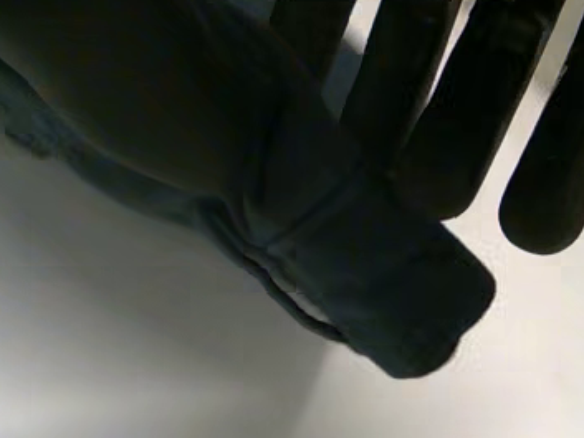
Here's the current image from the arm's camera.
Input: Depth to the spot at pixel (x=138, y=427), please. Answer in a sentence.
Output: Judging by eye, the spot at pixel (x=138, y=427) is 8.9 inches from the camera.
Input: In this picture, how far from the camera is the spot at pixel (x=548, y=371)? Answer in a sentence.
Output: Relative to the camera, the spot at pixel (x=548, y=371) sits at a depth of 14.0 inches.
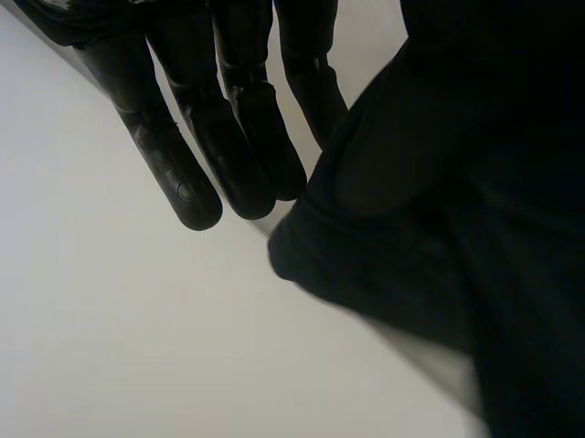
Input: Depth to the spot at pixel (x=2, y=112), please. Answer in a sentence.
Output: Judging by eye, the spot at pixel (x=2, y=112) is 23.4 inches from the camera.
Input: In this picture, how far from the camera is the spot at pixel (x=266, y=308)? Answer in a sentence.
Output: Relative to the camera, the spot at pixel (x=266, y=308) sits at a depth of 23.8 inches.
